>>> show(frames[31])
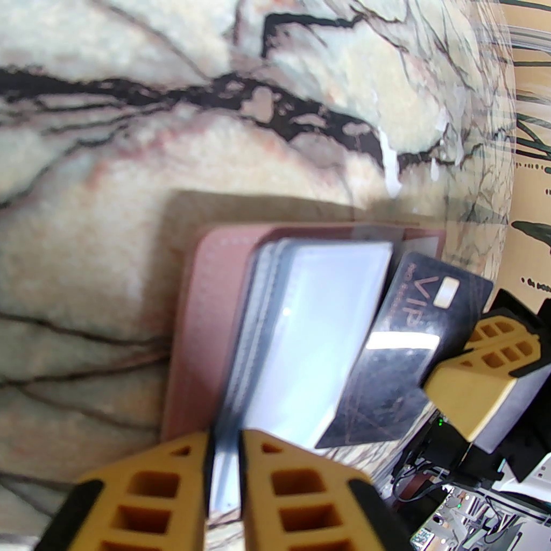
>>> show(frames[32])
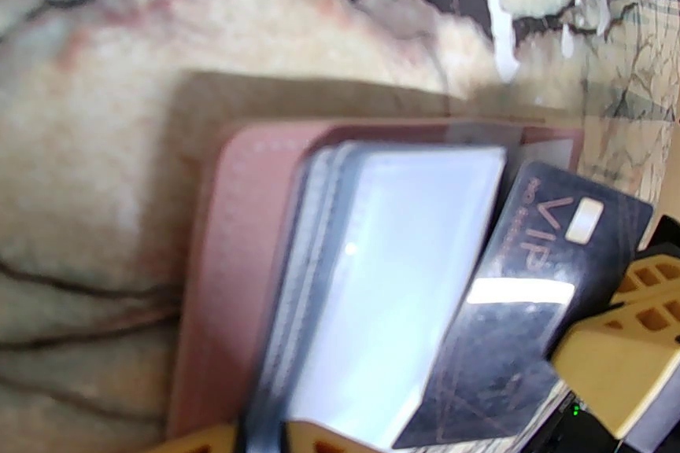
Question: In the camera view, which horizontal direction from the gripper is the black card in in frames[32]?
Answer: right

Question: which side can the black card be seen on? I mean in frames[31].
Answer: right

